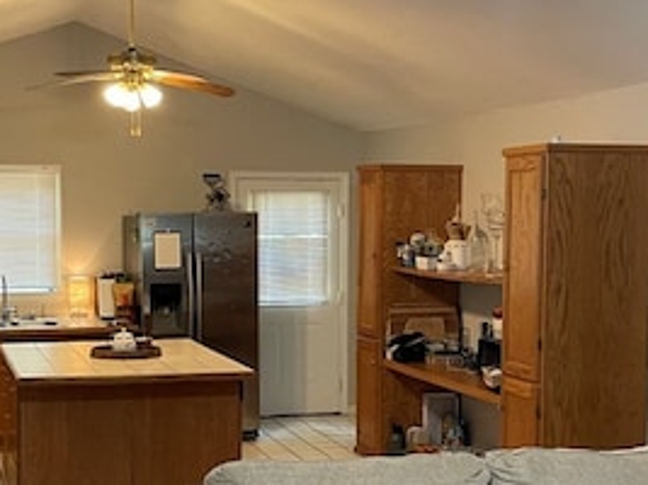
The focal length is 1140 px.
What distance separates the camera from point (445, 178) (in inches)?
291

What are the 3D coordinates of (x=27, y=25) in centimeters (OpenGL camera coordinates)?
(-202, 147, -774)

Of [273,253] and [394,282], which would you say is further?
[273,253]

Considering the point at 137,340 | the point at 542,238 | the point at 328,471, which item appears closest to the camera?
the point at 328,471

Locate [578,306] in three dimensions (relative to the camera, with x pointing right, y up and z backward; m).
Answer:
(1.19, -0.31, -5.39)

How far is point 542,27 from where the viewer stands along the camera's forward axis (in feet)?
17.5

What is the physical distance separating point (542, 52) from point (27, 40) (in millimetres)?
4212

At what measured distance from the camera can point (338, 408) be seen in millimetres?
9291

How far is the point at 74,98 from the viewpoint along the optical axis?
847 centimetres

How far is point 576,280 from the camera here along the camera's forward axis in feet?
17.7

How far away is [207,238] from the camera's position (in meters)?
8.04

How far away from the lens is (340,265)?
922cm

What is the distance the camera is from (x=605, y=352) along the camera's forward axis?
542cm

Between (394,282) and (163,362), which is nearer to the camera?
(163,362)

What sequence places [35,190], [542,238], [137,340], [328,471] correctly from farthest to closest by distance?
1. [35,190]
2. [137,340]
3. [542,238]
4. [328,471]

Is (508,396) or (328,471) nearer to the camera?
(328,471)

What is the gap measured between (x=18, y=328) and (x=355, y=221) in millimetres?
2913

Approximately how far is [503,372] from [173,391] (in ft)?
5.50

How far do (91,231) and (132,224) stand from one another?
0.40 m

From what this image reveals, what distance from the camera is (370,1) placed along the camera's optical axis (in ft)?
18.8

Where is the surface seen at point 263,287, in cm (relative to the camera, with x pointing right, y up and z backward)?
(-49, -36, -904)

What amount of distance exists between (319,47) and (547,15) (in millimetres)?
2067

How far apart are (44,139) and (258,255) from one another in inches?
71.0
